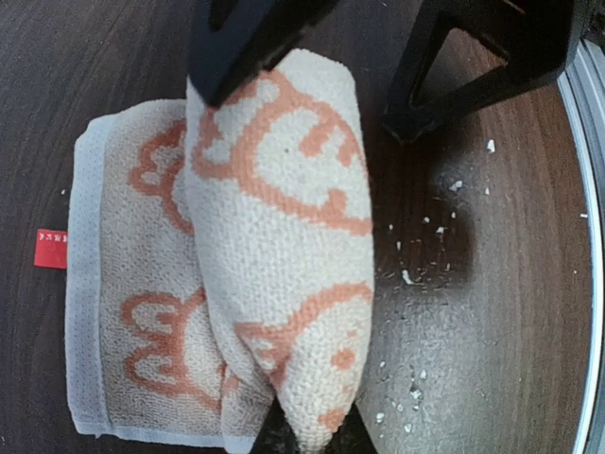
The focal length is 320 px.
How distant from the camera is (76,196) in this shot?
9.5cm

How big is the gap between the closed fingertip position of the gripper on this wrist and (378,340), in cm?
3.6

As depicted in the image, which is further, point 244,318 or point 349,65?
point 349,65

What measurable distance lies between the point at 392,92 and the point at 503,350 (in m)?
0.122

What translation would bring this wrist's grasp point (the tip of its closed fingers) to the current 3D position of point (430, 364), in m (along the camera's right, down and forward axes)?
(0.047, -0.002, 0.021)

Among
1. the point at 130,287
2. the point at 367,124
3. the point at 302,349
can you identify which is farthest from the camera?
the point at 367,124

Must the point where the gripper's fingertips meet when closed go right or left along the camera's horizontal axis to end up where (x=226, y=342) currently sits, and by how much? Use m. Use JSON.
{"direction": "left", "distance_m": 0.025}

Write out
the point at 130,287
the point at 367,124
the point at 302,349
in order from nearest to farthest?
the point at 302,349 < the point at 130,287 < the point at 367,124

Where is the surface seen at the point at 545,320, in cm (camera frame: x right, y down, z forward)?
(11.1, 3.9, 11.9)

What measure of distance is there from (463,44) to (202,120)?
0.161m

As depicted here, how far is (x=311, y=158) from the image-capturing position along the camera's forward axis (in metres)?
0.076

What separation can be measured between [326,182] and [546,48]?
0.299 ft

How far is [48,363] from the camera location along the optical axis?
0.108 m

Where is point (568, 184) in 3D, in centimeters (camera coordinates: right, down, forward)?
(14.1, -2.8, 13.3)

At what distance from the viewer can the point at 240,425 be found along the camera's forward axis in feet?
0.292

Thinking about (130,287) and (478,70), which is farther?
(478,70)

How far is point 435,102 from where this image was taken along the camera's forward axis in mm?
114

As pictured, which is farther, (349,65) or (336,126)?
(349,65)

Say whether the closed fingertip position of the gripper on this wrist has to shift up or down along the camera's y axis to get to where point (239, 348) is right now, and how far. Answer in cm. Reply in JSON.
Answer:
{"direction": "up", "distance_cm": 2.3}

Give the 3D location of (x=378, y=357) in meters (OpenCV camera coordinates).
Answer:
(0.026, 0.047, 0.115)

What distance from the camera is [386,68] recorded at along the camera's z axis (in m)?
0.141

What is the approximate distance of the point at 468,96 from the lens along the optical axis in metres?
0.104

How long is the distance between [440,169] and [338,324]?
0.094m

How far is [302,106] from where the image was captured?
0.077 m

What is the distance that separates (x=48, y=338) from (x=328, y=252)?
5.55 inches

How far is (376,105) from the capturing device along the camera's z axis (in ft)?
0.446

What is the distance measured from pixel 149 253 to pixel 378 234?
86mm
